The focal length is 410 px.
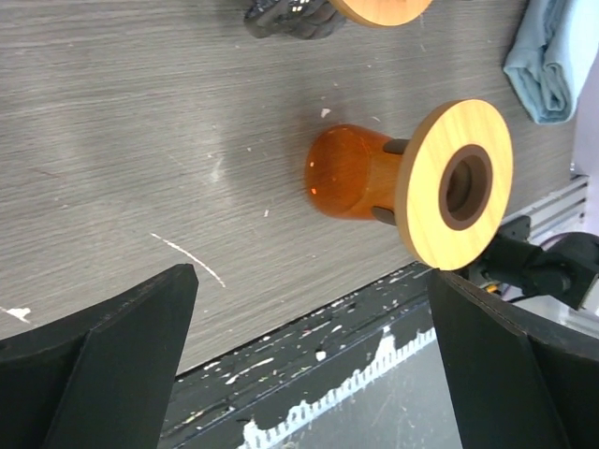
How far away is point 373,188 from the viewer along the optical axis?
311mm

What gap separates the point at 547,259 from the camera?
47.5 cm

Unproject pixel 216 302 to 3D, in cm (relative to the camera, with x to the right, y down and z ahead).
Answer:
(-7.0, 6.7, 35.0)

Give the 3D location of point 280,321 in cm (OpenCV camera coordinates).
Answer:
(-1.8, 9.4, 39.2)

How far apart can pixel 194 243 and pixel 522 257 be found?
41.5 cm

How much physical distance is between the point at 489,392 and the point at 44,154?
0.276 metres

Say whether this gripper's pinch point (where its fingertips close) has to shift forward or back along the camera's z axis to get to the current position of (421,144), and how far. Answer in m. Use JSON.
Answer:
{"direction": "forward", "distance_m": 0.093}

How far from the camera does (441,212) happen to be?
0.874 feet

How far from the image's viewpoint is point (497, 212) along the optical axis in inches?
12.06

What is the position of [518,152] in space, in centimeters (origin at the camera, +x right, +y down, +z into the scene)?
(31.2, -10.2, 56.2)

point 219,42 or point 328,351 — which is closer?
point 219,42

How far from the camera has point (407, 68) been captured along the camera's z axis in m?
0.412

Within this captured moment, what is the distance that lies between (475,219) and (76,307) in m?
0.293

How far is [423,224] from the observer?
25.9 cm

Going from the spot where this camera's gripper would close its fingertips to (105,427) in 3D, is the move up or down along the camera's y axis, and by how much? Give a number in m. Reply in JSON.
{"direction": "down", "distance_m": 0.025}

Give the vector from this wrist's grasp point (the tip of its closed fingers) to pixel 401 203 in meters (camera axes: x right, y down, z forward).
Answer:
(0.060, -0.032, 0.102)

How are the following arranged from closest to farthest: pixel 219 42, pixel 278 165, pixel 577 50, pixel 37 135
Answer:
pixel 37 135
pixel 219 42
pixel 278 165
pixel 577 50

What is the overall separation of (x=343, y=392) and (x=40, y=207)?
35.7 centimetres

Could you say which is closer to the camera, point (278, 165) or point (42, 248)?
point (42, 248)

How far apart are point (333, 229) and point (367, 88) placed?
0.462ft

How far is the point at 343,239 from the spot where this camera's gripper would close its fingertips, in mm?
269

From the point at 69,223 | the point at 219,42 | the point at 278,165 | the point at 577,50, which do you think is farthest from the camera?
the point at 577,50

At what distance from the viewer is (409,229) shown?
0.254 meters

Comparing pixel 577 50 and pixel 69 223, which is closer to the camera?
pixel 69 223

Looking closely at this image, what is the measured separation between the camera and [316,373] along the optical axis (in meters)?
0.432

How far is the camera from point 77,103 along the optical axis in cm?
26.2

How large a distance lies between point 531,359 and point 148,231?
0.278 metres
